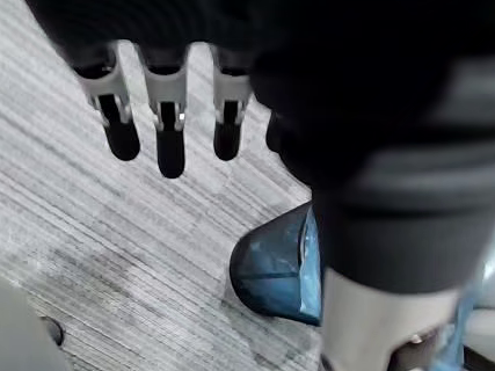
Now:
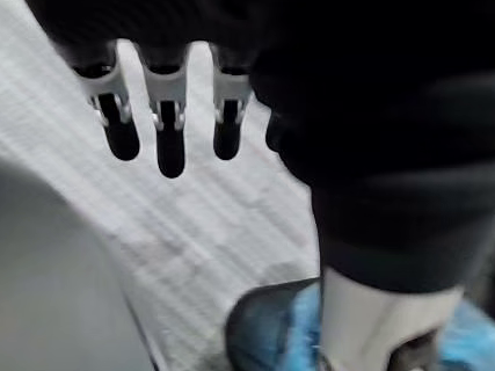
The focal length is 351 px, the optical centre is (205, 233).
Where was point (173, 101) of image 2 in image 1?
on the gripper
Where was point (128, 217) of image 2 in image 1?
[130, 174]
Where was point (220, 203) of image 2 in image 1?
[211, 155]
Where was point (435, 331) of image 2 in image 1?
on the gripper
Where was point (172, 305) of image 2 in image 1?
[181, 251]
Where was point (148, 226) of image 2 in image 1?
[150, 181]
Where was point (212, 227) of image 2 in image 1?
[207, 178]
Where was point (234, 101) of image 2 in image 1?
on the gripper
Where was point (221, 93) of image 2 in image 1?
on the gripper
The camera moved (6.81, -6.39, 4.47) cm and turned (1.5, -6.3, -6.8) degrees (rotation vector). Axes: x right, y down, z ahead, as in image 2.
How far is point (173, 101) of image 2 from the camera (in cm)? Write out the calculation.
Match in image 1: it moves with the camera, so can't triangulate
Depth by eye: about 13.9 cm
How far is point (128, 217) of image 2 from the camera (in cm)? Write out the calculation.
Match in image 1: (130, 174)
Lens distortion: small
Without the rotation = (130, 174) rotated by (-1.5, 6.3, 6.8) degrees = (177, 178)
Parallax in x = 177 - 128 = 49 px
Pixels from centre = 177 - 205 = -28 px
Depth = (focal length * move right - pixels from centre * move ahead) / parallax = (351 * 6.81 - (-28) * 4.47) / 49 = (2390.31 - (-125.16)) / 49 = 2515.47 / 49 = 51.3 cm
